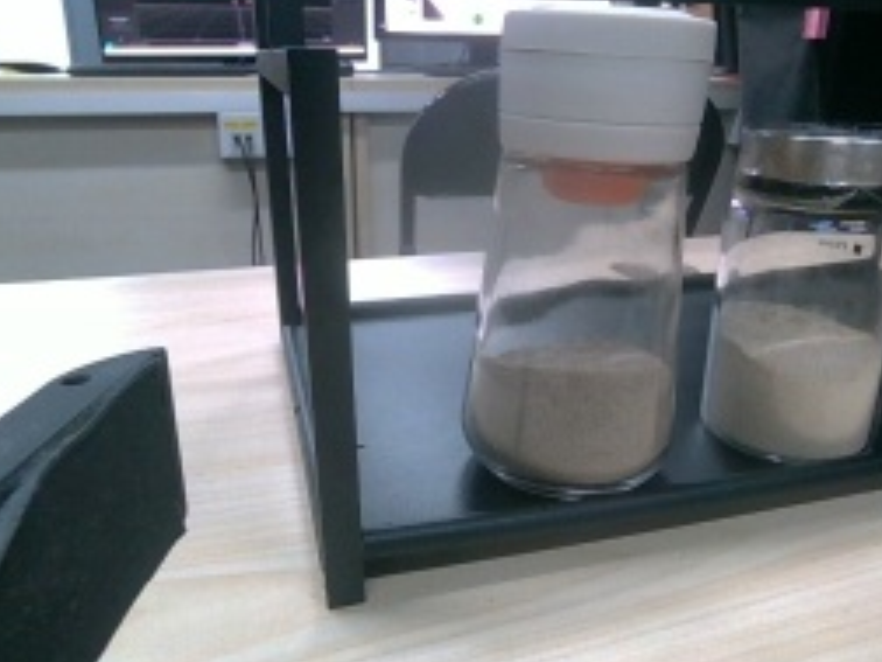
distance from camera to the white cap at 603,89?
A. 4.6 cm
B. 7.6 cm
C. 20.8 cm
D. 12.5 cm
C.

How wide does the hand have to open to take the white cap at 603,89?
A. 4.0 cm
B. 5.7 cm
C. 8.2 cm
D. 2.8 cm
A.

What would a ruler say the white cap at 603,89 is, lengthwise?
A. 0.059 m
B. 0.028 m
A.

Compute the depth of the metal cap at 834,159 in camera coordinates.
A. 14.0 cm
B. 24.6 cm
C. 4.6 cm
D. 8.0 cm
B.

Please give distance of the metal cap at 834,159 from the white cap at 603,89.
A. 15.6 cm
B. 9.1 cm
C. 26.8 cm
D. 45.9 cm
B.

